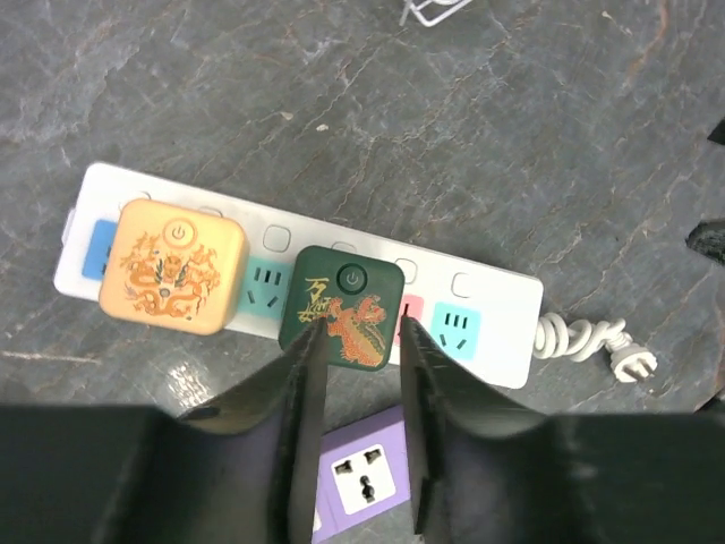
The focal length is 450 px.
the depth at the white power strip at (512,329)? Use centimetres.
Somewhere near 30.3 centimetres.
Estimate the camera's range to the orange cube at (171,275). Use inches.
8.0 inches, roughly.
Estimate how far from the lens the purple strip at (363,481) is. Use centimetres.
Maybe 27.2 centimetres.
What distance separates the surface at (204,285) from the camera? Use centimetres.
The camera is 20.7 centimetres from the surface at (204,285).
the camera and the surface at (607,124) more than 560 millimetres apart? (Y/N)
N.
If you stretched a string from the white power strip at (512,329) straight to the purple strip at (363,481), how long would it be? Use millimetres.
Just about 139 millimetres.
